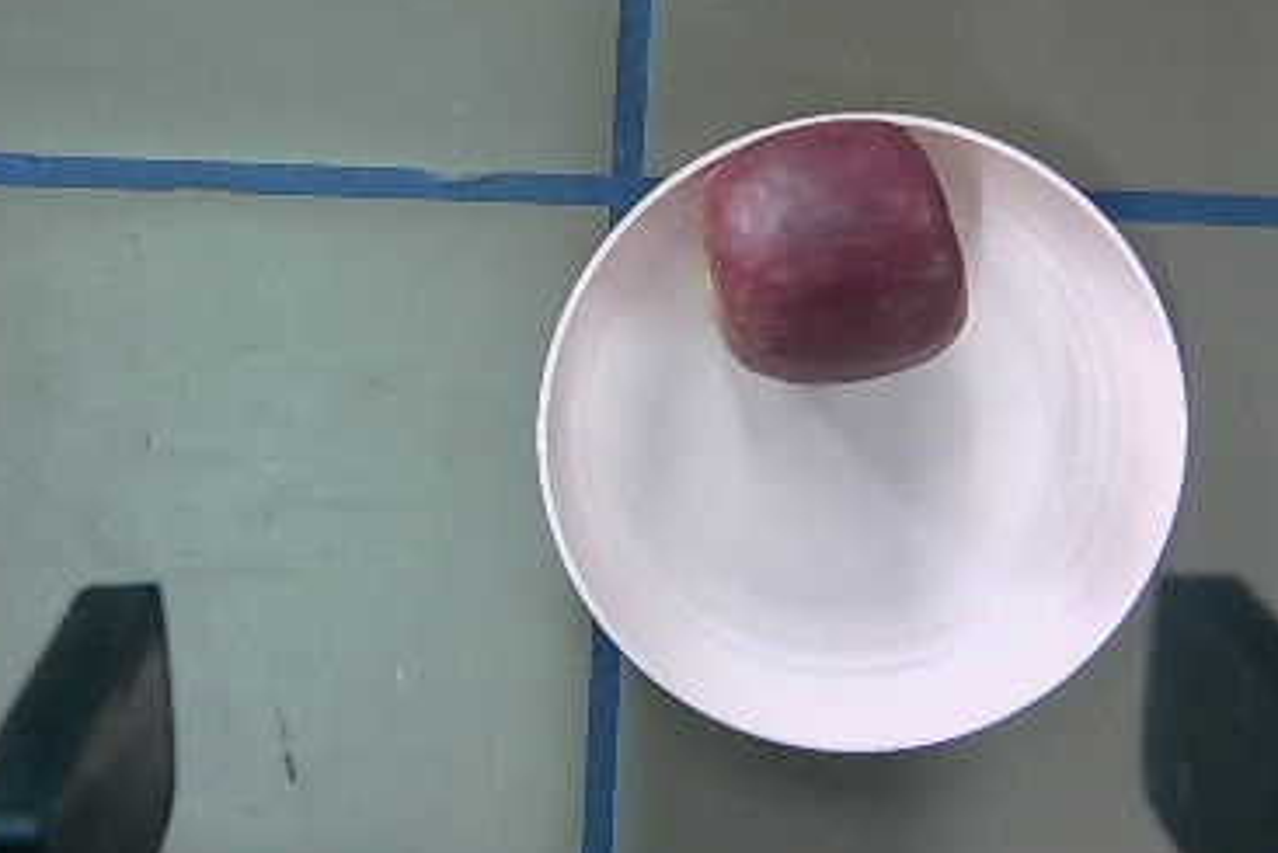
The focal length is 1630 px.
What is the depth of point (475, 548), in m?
0.530
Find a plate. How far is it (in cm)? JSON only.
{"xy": [844, 565], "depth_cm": 52.3}
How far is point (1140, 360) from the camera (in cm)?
50.1
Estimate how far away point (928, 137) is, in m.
0.498
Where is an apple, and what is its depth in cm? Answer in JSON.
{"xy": [830, 235], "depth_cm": 44.6}
